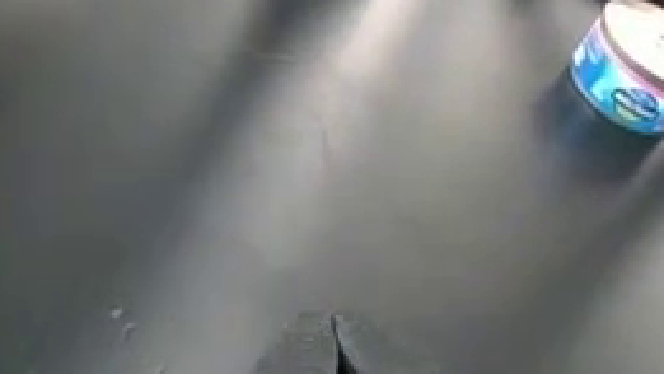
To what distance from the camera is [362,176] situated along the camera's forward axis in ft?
1.342

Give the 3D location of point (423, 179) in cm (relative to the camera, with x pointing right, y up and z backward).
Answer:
(4.6, 0.4, -42.5)

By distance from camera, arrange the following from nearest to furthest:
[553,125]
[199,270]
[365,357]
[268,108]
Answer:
[365,357], [199,270], [268,108], [553,125]

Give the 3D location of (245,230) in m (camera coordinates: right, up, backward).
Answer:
(-0.038, -0.019, -0.358)

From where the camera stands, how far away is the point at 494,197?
1.437 feet

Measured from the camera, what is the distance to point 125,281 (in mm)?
318

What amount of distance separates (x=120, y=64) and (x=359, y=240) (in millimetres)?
143

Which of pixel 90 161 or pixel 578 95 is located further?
pixel 578 95

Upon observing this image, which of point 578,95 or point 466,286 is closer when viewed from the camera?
point 466,286

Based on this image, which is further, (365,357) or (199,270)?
(199,270)

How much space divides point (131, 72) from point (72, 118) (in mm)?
45

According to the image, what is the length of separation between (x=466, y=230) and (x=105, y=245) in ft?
0.591

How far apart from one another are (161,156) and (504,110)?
0.221m

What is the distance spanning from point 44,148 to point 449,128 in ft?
0.727

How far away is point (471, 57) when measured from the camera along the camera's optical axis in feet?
1.701

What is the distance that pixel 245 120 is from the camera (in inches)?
15.87

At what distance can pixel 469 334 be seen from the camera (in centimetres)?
37.0

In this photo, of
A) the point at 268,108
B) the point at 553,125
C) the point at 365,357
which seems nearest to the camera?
the point at 365,357

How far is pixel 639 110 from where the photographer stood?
1.704ft

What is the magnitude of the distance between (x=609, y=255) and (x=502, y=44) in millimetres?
164

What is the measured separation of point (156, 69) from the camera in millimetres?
402

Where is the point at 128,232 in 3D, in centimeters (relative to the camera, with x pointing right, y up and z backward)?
(-8.4, -1.9, -33.3)

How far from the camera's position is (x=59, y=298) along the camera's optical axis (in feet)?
0.988
